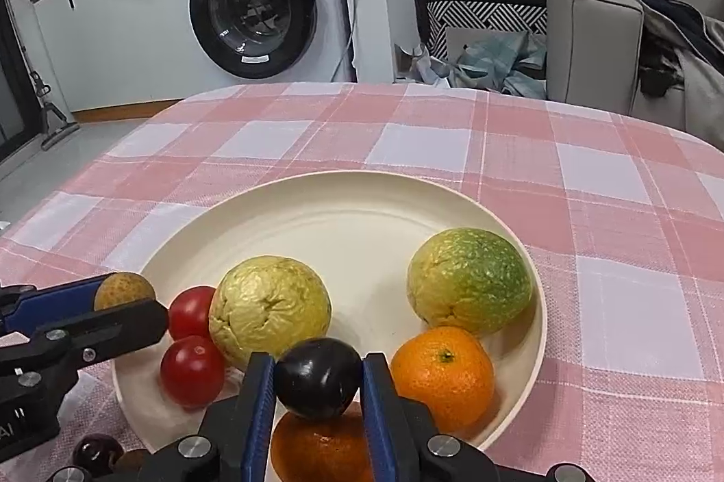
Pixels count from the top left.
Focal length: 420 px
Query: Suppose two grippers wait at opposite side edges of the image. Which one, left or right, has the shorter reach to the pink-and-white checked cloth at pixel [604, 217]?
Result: right
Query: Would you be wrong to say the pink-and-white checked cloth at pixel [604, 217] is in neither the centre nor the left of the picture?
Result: no
